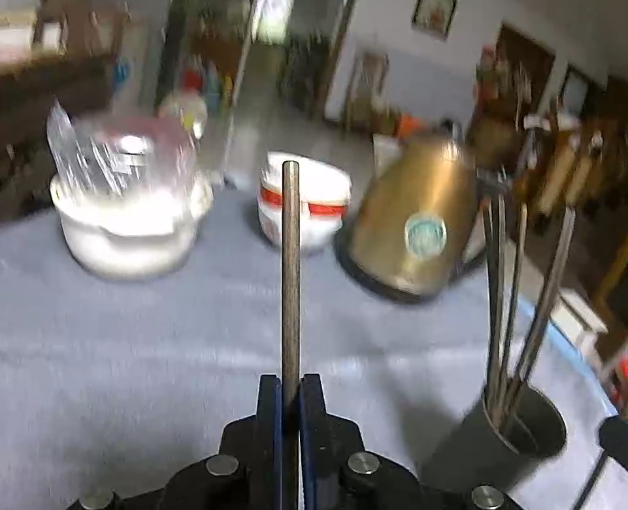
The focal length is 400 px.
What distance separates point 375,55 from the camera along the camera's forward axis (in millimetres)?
4101

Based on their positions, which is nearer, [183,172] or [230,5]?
[183,172]

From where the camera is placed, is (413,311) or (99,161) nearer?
(99,161)

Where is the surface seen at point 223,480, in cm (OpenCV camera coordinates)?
(-1.7, 4.4, 6.9)

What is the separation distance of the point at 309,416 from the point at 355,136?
457.1cm

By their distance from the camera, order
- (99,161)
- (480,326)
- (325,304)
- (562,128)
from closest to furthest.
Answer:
1. (99,161)
2. (325,304)
3. (480,326)
4. (562,128)

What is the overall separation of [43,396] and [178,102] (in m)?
2.35

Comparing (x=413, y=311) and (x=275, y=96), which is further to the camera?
(x=275, y=96)

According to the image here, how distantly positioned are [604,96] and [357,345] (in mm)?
6350

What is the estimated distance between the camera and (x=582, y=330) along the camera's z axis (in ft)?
5.31

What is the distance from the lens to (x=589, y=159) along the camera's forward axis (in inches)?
106.73

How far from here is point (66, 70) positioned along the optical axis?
20.39 inches

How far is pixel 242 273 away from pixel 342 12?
440.3cm

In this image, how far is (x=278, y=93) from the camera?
4470 mm

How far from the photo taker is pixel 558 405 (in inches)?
16.19

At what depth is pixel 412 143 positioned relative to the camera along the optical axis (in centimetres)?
45.9

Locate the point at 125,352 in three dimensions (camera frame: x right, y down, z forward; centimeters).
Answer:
(-16.3, 8.4, 31.3)

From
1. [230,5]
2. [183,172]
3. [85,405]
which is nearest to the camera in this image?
[85,405]

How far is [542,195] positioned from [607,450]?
3.21 metres

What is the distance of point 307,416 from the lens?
0.09 m

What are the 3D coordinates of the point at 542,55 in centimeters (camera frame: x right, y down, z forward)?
(302.3, -264.4, 416.0)

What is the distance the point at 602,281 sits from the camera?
83.74 inches

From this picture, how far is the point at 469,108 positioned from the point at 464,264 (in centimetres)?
470.3
